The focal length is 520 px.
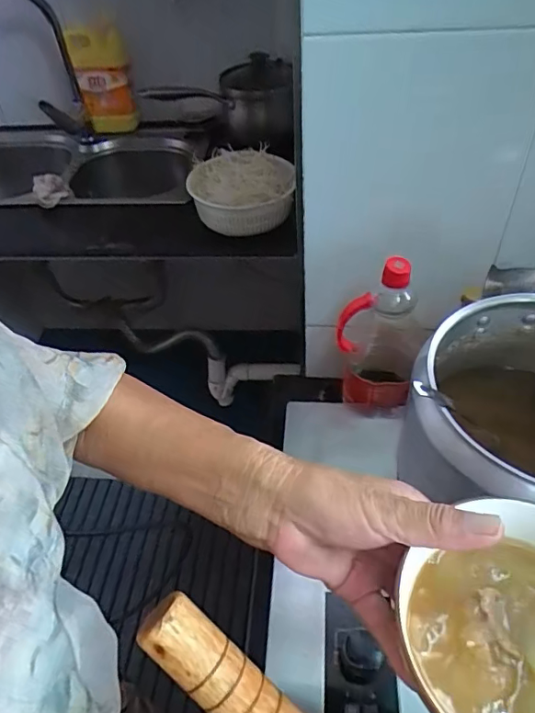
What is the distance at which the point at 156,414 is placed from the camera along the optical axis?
36.6 centimetres

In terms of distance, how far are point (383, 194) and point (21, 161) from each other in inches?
44.42

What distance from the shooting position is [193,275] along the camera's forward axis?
1.543m

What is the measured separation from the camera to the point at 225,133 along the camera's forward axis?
1.407m

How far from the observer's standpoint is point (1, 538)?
0.241 m

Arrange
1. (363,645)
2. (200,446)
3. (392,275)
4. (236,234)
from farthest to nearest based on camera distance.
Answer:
(236,234) → (392,275) → (363,645) → (200,446)

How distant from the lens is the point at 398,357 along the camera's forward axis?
79.6 centimetres

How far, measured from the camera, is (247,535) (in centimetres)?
31.4

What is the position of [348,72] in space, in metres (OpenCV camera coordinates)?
(0.110, -0.384, 0.698)

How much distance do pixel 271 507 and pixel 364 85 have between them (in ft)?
2.272

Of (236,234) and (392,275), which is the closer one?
(392,275)

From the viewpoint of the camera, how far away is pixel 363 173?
1.033 metres

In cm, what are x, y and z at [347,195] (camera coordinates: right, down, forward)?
(17.2, -34.9, 111.9)

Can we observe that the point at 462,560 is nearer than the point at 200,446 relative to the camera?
Yes

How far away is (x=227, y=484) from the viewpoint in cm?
32.2

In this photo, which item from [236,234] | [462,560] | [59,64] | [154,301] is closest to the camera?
[462,560]

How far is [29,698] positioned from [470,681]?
222mm

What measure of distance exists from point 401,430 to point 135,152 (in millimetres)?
1269

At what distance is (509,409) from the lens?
2.192ft

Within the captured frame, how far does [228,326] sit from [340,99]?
0.870m

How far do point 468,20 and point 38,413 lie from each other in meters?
0.536

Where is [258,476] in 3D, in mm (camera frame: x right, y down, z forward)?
(-5, 71, 305)

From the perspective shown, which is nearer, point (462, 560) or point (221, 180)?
point (462, 560)
